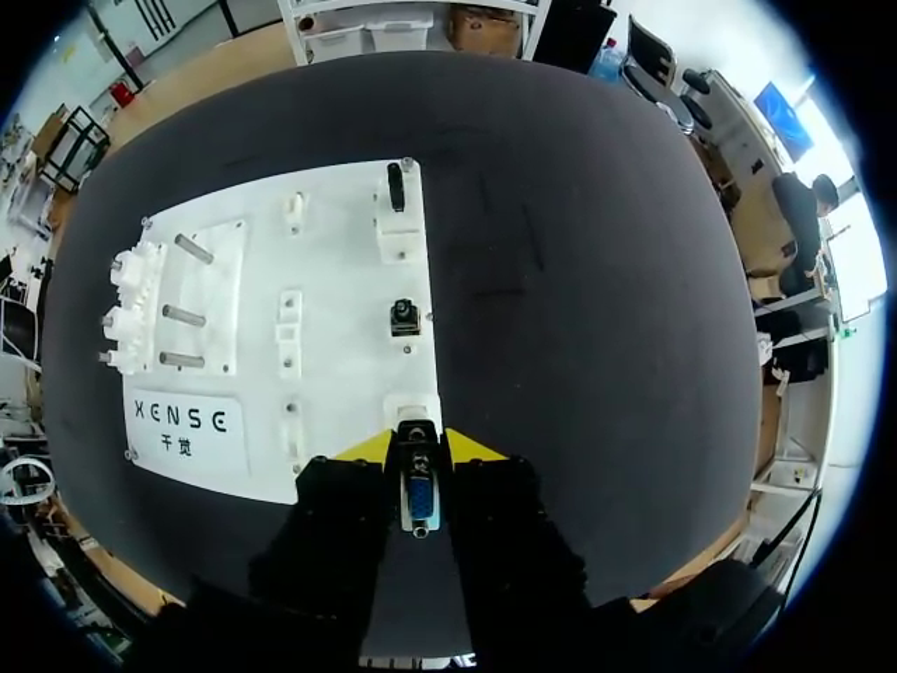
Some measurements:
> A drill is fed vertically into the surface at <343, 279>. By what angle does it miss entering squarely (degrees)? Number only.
0
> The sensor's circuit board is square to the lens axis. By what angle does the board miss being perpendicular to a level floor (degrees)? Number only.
80
